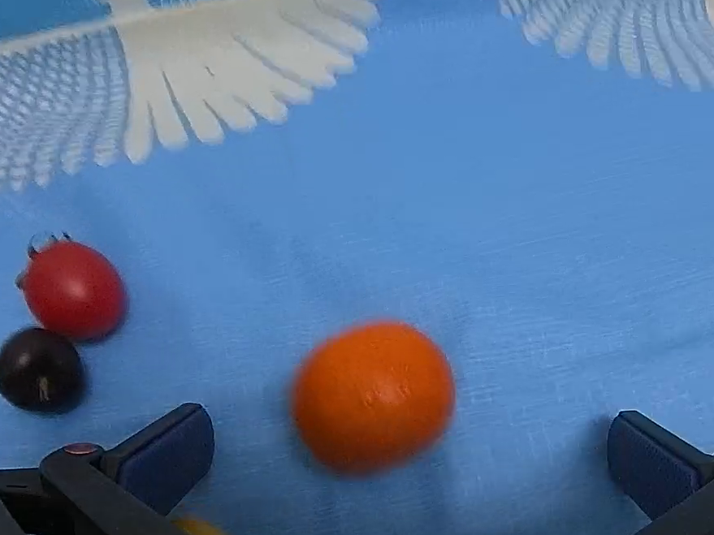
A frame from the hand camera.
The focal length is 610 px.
### Give your best guess for how wide the tangerine is.
I'd say 0.036 m.

### Can you tell how far the tangerine is from the camera?
Depth: 0.124 m.

